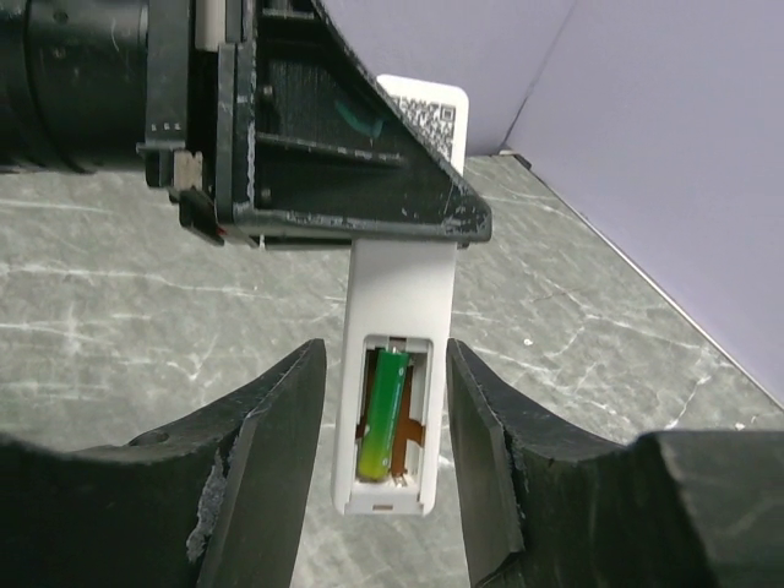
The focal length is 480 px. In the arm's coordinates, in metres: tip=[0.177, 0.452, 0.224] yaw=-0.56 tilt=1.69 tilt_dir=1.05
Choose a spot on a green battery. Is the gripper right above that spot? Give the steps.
Green battery: at (374, 464)
Spot straight below the gripper: (368, 387)
Offset right in the picture ≈ 0.008 m
Offset up in the picture ≈ -0.018 m
Picture right, in the arm's axes = (cos(yaw), sin(yaw)) = (cos(-0.56), sin(-0.56)) = (0.847, -0.531)
Picture up, in the arm's axes = (-sin(yaw), cos(yaw)) = (0.531, 0.847)
Move = offset right × picture right + offset up × picture up = 0.008 × (0.847, -0.531) + (-0.018) × (0.531, 0.847) = (-0.003, -0.019) m
Goal = tip + move = (0.177, 0.452) + (-0.003, -0.019) = (0.174, 0.433) m
Length of the move = √((-0.003)² + (-0.019)²) = 0.019 m
Lined up (within 0.02 m)? 0.019 < 0.02, so yes
